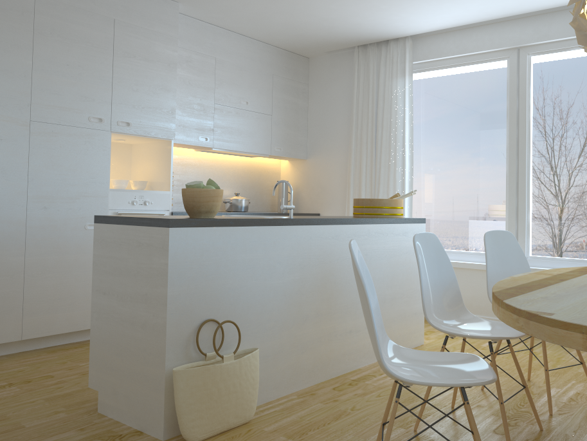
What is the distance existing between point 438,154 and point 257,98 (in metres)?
1.90

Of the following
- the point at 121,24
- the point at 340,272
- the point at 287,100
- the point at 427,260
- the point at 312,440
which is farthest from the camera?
the point at 287,100

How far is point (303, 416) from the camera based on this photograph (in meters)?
2.82

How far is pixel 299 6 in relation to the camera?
4.71 metres

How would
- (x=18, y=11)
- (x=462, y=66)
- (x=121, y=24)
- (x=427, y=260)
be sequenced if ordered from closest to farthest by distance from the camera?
(x=427, y=260), (x=18, y=11), (x=121, y=24), (x=462, y=66)

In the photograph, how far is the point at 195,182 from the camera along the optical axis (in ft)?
9.17

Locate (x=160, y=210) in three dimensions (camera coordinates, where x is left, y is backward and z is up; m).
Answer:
(1.08, -4.66, 0.08)

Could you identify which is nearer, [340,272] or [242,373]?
[242,373]

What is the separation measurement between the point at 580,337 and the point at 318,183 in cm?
488

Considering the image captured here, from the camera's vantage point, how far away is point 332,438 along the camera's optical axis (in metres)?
2.56

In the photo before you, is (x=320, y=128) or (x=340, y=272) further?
(x=320, y=128)

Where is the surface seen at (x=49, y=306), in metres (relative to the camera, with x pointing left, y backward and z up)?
(1.67, -3.96, -0.58)

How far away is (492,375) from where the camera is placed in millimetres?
1896

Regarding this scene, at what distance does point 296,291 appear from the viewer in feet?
10.4

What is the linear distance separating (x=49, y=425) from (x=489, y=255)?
2.44 m

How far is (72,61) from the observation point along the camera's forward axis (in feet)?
13.1

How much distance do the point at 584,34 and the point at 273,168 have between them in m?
4.45

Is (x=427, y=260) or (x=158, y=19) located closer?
(x=427, y=260)

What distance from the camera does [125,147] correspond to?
16.5 feet

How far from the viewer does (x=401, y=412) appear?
2.89 metres

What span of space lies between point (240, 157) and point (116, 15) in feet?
7.21

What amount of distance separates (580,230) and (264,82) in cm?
327

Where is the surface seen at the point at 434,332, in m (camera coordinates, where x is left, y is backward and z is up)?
(-1.17, -4.76, -0.93)
